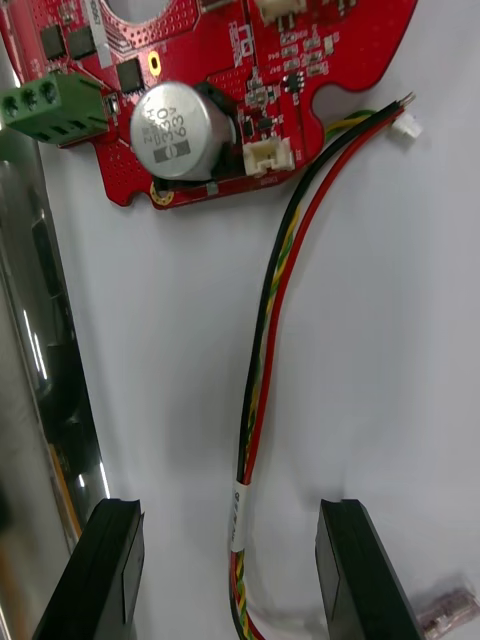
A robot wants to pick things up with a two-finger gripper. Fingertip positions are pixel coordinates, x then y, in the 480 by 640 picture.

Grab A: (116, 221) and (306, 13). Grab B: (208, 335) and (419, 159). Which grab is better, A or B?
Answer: A

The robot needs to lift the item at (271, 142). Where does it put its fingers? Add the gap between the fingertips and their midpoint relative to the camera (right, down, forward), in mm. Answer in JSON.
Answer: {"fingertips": [[209, 22], [230, 233]], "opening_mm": 39, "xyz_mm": [-2, -37, 78]}

